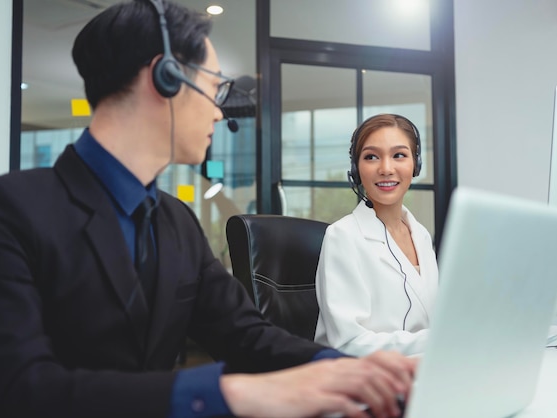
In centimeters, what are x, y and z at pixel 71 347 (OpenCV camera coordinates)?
(-29, 20, 92)

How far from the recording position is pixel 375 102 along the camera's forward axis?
371cm

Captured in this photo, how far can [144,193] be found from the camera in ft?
3.38

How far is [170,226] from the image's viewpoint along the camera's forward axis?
1.12 m

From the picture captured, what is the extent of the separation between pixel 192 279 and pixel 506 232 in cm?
60

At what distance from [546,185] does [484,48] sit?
2.88 ft

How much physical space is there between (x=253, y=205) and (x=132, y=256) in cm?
255

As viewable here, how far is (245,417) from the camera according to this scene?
2.33ft

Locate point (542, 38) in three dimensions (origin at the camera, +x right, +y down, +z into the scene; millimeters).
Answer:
(1480, -956, 3593)

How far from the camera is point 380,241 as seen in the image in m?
1.72

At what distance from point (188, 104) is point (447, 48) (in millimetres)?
3076

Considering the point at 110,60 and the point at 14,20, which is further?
the point at 14,20

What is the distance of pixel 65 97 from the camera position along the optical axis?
131 inches

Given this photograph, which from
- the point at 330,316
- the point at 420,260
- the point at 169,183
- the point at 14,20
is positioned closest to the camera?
the point at 330,316

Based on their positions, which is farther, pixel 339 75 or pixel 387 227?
pixel 339 75

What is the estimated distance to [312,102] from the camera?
361cm

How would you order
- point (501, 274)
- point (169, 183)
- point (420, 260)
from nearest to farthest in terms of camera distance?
point (501, 274), point (420, 260), point (169, 183)

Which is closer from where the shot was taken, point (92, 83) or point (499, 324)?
point (499, 324)

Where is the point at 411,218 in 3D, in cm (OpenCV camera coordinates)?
(39, 3, 190)

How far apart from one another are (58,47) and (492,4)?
2419 mm

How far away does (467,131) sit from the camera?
378 centimetres

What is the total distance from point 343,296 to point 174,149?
25.7 inches

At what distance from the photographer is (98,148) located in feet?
3.35
